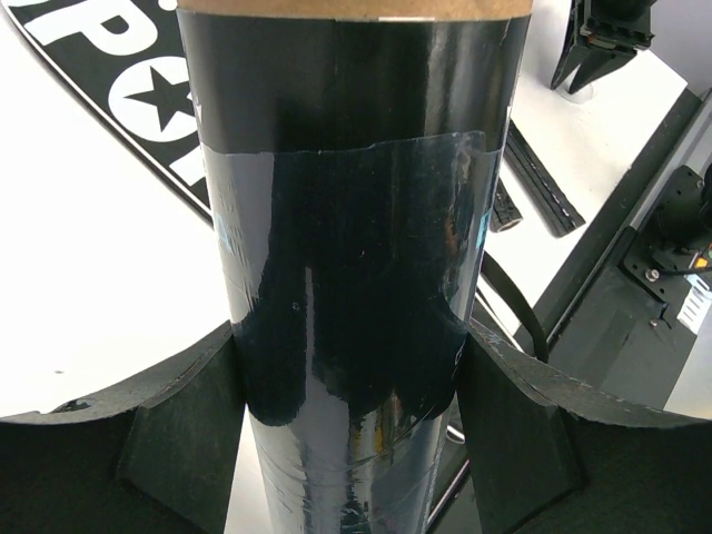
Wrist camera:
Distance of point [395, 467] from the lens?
12.3 centimeters.
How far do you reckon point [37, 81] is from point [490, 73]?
48.8 centimeters.
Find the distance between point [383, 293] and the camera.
8.8 centimeters.
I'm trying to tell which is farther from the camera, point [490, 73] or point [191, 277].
Point [191, 277].
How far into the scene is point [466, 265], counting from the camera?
9.7 centimeters.
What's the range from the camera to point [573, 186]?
52.0 centimeters.
